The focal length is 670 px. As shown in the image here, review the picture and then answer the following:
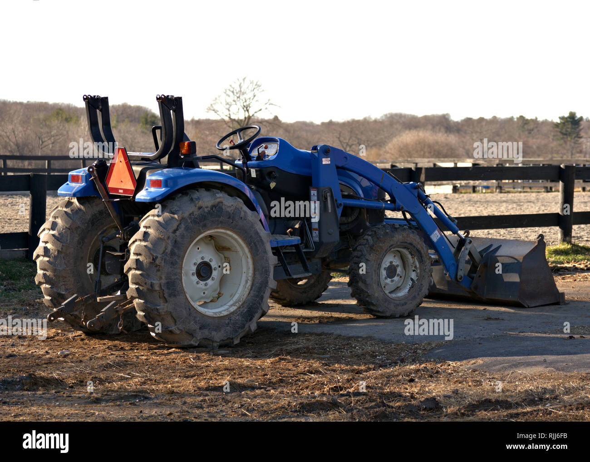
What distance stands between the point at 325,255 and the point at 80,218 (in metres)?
2.46

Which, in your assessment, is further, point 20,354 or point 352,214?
point 352,214

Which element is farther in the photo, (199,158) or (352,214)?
(352,214)

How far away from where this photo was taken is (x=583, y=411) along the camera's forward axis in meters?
4.02

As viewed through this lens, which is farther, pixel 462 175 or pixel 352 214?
pixel 462 175

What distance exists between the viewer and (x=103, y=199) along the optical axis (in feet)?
19.1

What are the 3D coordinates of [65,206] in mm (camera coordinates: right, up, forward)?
(-2113, 224, 6199)

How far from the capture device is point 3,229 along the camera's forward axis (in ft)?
43.0

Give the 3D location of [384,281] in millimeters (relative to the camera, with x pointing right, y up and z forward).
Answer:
(949, -531, 7125)

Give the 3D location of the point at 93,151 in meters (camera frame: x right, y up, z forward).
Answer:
(-2.00, 0.79, 6.67)

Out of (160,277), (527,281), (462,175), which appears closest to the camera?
(160,277)

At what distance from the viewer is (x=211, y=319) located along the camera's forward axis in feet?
18.4

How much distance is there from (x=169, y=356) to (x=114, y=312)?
0.59 m

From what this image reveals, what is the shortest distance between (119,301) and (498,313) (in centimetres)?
413

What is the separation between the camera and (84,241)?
612 centimetres

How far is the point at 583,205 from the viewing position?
21719 mm

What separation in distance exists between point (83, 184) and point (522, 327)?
4407 millimetres

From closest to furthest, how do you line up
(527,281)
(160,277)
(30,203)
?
(160,277), (527,281), (30,203)

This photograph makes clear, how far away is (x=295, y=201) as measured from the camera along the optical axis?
696 cm

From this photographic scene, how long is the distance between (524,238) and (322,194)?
24.7 feet

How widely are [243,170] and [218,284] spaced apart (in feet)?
4.97

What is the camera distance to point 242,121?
4025 centimetres

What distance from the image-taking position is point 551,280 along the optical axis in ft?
25.9
